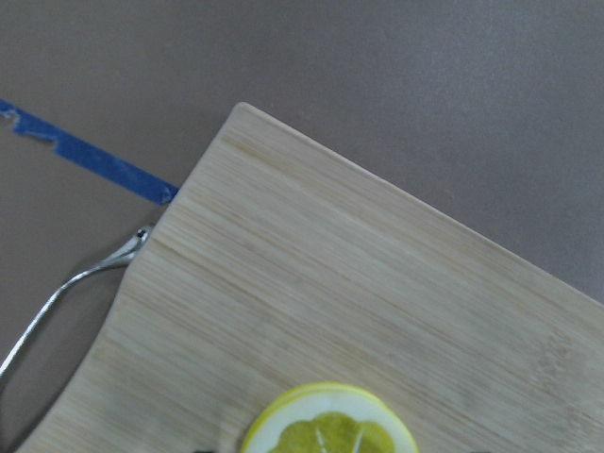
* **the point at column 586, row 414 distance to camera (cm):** 16.8
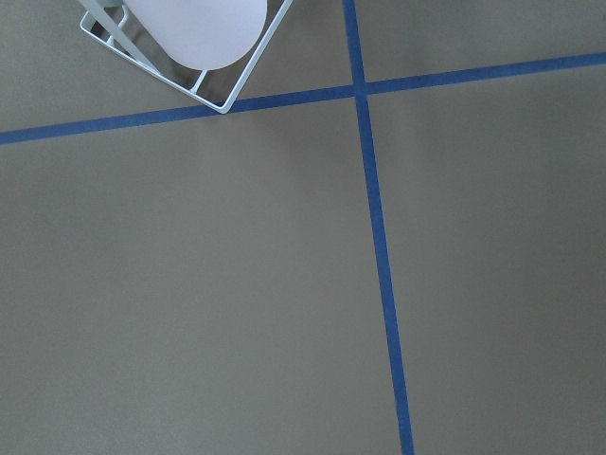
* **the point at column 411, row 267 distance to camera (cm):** 35.5
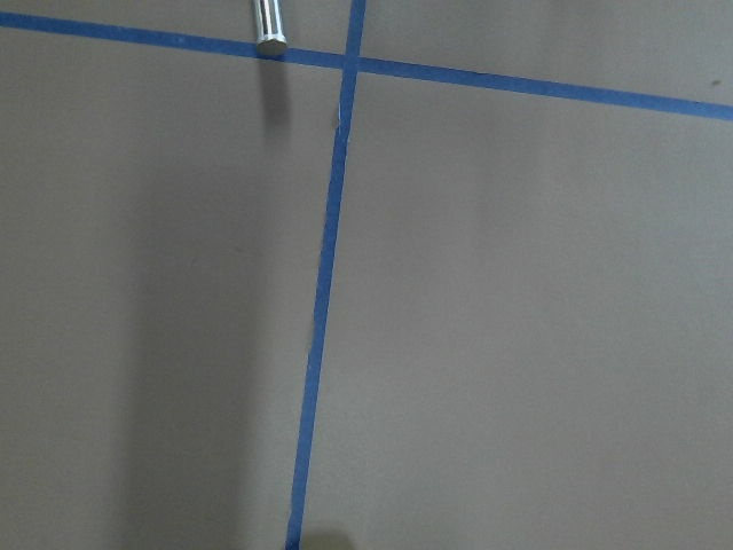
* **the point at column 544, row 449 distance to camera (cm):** 38.1
